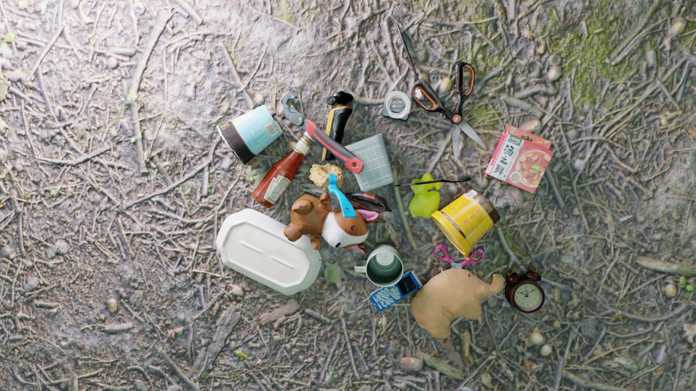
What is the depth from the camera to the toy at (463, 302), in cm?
116.3
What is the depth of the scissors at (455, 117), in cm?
113.8
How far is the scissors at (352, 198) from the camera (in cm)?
117.7
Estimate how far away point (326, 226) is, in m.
1.085
